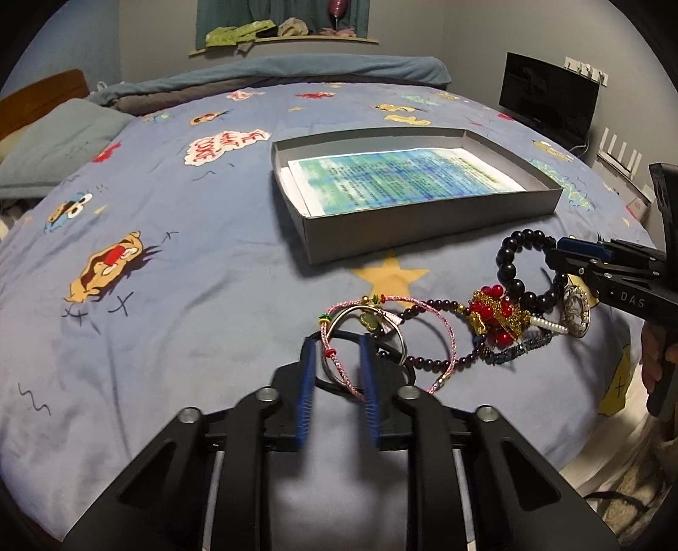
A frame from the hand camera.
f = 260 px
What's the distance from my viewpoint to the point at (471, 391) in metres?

0.13

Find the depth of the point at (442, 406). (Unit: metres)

0.07

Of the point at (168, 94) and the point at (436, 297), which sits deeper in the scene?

point at (168, 94)

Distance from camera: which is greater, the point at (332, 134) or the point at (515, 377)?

point at (332, 134)

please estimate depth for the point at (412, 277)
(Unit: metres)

0.17

